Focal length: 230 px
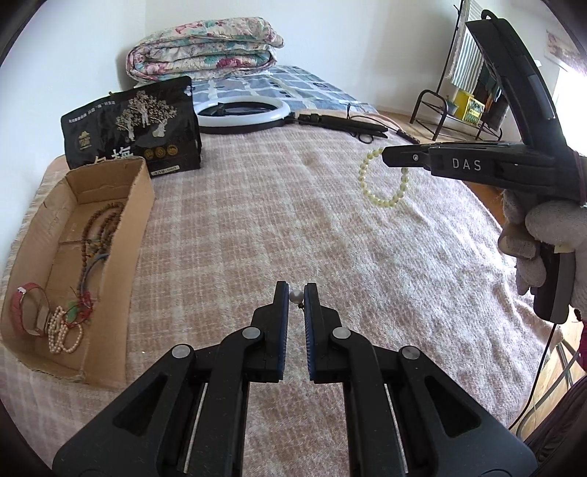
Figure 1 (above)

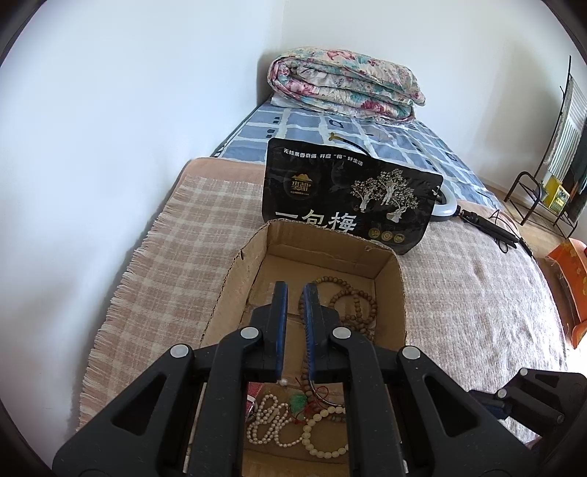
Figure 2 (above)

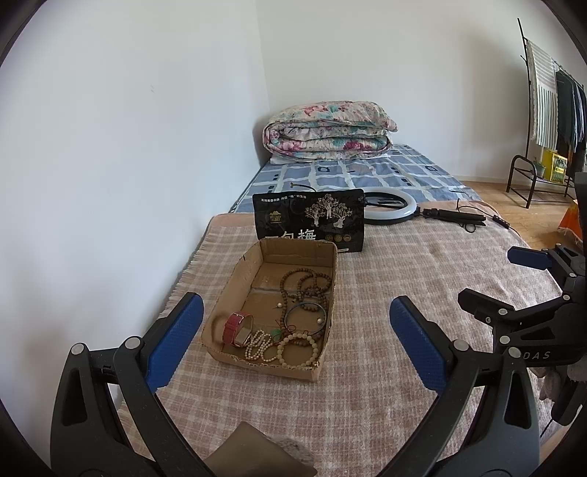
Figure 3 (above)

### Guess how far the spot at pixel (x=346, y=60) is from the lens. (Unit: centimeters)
125.3

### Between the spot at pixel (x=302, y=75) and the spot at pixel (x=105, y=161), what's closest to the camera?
spot at pixel (x=105, y=161)

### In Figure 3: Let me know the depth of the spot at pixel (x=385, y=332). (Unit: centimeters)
31.7

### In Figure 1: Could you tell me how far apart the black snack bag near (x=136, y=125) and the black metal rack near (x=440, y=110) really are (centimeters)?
203.8

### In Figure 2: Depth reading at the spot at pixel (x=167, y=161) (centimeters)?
35.4

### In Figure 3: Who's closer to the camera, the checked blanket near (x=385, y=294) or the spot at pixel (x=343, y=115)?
checked blanket near (x=385, y=294)

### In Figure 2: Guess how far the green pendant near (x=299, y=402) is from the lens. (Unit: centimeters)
17.3

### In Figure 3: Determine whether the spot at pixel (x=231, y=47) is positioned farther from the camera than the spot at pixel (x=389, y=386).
Yes.

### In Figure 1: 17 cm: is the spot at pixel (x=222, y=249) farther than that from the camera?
Yes.

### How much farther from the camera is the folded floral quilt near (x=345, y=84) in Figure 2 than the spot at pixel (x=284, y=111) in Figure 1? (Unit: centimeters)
38.2

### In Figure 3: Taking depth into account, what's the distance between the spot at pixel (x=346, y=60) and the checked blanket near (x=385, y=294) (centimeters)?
161.4

